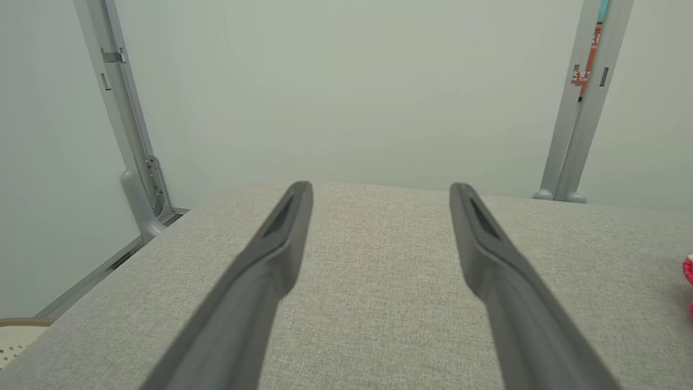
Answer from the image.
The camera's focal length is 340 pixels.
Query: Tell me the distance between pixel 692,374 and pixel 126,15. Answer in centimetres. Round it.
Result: 104
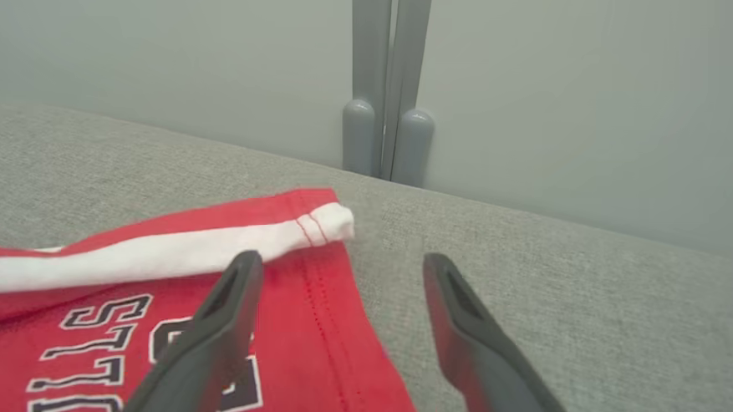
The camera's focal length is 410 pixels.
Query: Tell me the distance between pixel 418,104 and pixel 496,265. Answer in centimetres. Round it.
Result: 30
